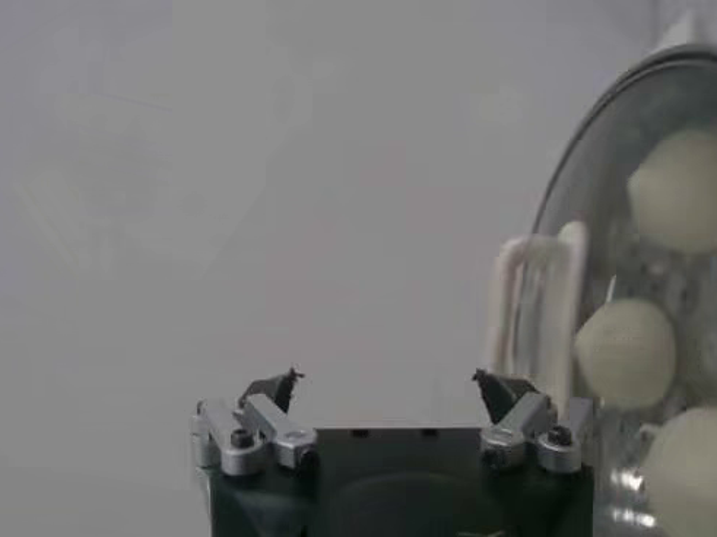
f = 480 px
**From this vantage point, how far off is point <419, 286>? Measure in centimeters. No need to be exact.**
56 cm.

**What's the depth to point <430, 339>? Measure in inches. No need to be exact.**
I'd estimate 22 in.

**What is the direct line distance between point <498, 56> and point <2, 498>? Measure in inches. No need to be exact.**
Somewhere around 30 in.

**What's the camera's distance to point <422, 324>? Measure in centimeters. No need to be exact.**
Close to 56 cm.

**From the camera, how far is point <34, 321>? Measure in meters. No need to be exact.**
I'd say 0.53 m.

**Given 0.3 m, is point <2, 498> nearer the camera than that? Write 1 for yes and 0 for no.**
0

